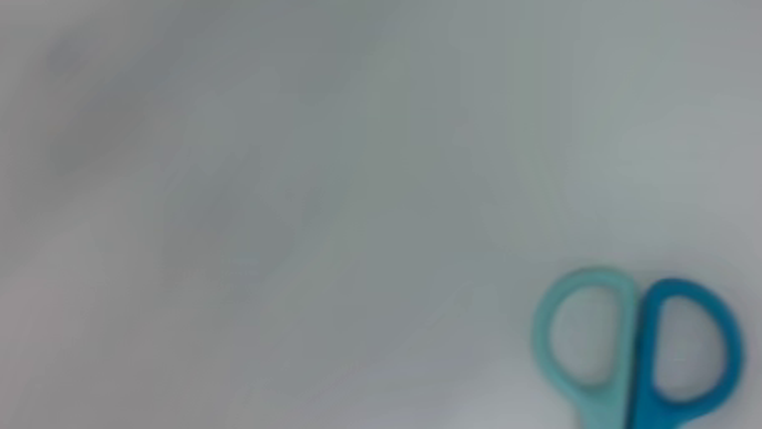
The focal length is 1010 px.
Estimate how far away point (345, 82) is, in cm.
29.5
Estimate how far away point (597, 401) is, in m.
0.258
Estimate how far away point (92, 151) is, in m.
0.300
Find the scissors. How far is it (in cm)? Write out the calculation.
Location: (631, 419)
Edges: (561, 393), (731, 393)
Span in pixels = 731 − 561 = 170 px
True span ≈ 4.2 cm
Distance from the camera = focal length × true span / span in pixels = 1010 × 4.2 / 170 = 25.0 cm
